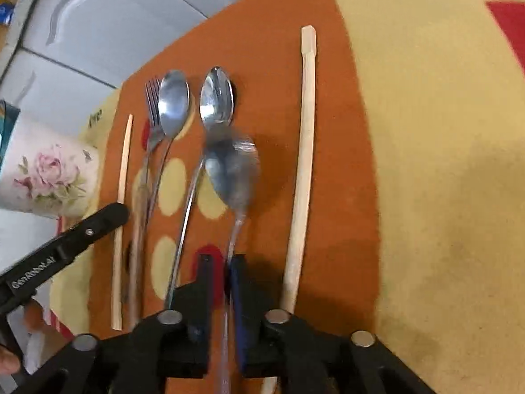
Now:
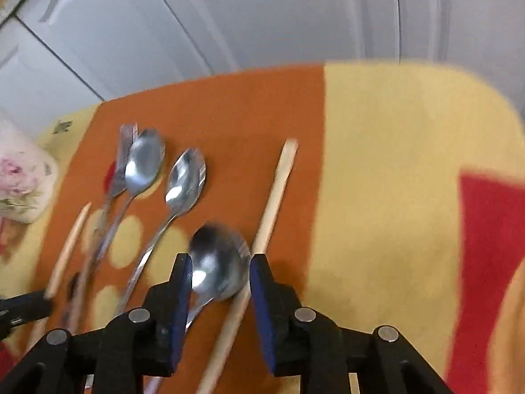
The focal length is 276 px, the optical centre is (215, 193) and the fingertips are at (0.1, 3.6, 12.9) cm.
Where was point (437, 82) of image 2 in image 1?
out of view
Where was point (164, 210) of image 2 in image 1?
[203, 135]
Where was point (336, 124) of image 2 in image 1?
[347, 2]
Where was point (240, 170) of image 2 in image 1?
[267, 74]
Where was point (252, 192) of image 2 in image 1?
[285, 87]
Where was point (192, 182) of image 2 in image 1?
[221, 97]
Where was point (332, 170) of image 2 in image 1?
[360, 40]
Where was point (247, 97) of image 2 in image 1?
[252, 16]
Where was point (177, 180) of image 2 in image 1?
[208, 100]
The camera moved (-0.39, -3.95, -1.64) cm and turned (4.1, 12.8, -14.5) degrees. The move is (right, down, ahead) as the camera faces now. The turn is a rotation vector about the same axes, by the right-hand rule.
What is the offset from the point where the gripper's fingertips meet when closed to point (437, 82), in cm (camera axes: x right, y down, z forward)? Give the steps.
Match in image 1: out of view, so can't triangulate
Depth by eye ~ 13.3 cm
Right of the camera ~ 15.3 cm
Down from the camera ~ -7.6 cm
Offset = (right, down, depth) - fingertips = (15.3, -7.6, 13.3) - (0.1, 3.6, 12.9) = (15.2, -11.2, 0.4) cm
Between the fingers? no
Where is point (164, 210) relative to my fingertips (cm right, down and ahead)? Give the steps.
Match in image 1: (203, 135)
Lens distortion: small
Corrected for the turn = (203, 135) rotated by (-4.1, -12.8, 14.5) degrees = (154, 145)
Disparity in y = 145 - 210 = -65 px
Pixels from centre = 145 - 193 = -48 px
Depth = (focal length * move down - pixels from centre * move ahead) / disparity = (276 * (-3.95) - (-48) * (-1.64)) / (-65) = (-1090.2 - 78.72) / (-65) = -1168.92 / (-65) = 18.0 cm
Right of the camera = (x - centre x) * depth / focal length = (164 - 215) * 18.0 / 276 = -3.3 cm
Down from the camera = (y - centre y) * depth / focal length = (210 - 193) * 18.0 / 276 = 1.1 cm
Offset = (right, down, depth) - fingertips = (-3.3, 1.1, 18.0) - (0.1, 3.6, 12.9) = (-3.4, -2.5, 5.1) cm
Between the fingers? no
